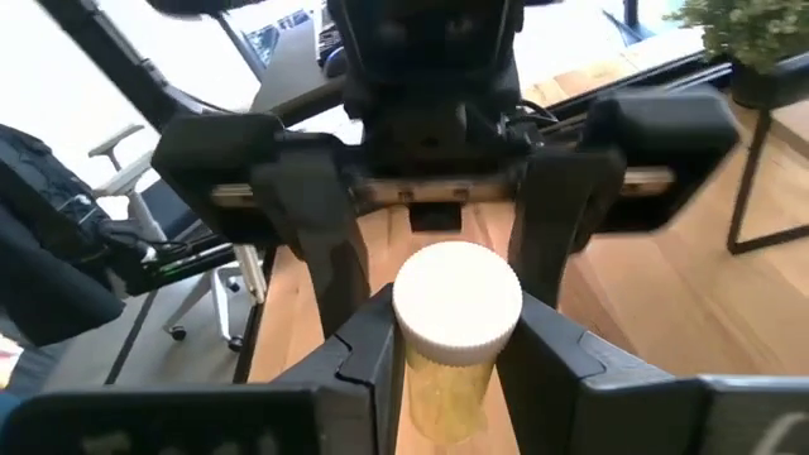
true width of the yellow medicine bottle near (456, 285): 0.021 m
